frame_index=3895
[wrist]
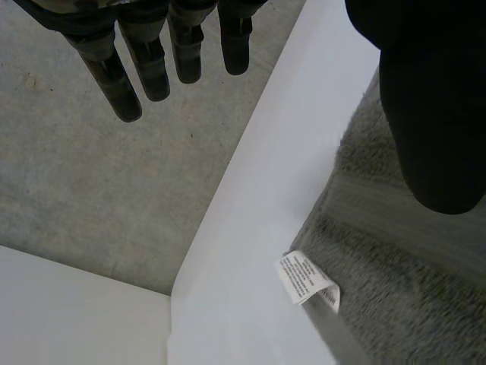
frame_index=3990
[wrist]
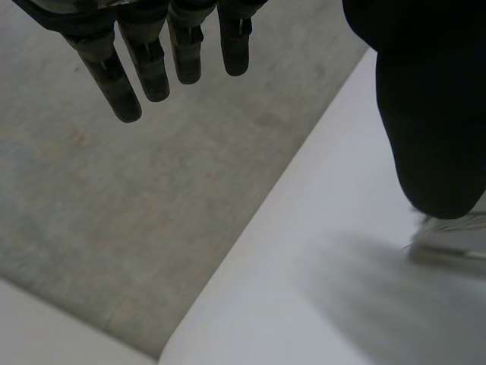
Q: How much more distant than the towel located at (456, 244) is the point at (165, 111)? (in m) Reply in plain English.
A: The additional distance from the camera to the point at (165, 111), beyond the towel located at (456, 244), is 0.425 m.
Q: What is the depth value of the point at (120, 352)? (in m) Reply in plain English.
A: The distance between the lens and the point at (120, 352) is 0.620 m.
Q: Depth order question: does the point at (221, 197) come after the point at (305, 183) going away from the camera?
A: Yes
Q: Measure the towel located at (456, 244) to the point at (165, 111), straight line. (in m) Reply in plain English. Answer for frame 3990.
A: The real-world distance between the towel located at (456, 244) and the point at (165, 111) is approximately 0.579 m.
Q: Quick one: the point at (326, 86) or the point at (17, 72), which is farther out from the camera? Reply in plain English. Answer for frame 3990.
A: Of the point at (17, 72) and the point at (326, 86), the camera is farther from the point at (326, 86).
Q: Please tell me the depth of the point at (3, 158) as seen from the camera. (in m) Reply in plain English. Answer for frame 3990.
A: The point at (3, 158) is at a depth of 0.591 m.
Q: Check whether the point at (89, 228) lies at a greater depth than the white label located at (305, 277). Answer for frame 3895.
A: Yes
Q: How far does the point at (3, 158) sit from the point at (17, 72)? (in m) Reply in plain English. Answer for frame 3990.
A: The Euclidean distance from the point at (17, 72) to the point at (3, 158) measures 0.176 m.
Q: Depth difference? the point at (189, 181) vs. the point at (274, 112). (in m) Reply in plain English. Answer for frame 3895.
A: Measured from the camera, the point at (189, 181) sits behind the point at (274, 112) by 0.149 m.
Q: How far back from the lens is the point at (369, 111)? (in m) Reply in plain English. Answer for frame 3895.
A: The depth of the point at (369, 111) is 0.254 m.
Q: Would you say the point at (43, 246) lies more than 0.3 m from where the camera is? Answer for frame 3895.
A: Yes
